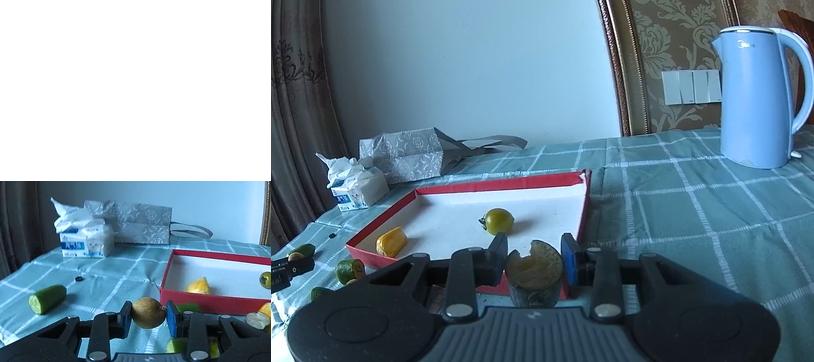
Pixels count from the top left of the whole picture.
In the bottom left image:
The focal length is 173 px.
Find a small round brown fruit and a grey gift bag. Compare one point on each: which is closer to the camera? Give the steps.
Small round brown fruit: pixel (148, 313), depth ≈ 13.2 cm
Grey gift bag: pixel (141, 223), depth ≈ 53.3 cm
Compare the depths: 13.2 < 53.3
Closer to the camera: small round brown fruit
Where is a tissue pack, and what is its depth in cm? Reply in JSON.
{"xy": [86, 241], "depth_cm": 41.7}
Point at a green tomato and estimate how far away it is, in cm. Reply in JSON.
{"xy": [266, 280], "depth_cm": 28.3}
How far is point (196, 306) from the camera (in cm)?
20.8
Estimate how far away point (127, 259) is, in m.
0.43
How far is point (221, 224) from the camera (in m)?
0.76
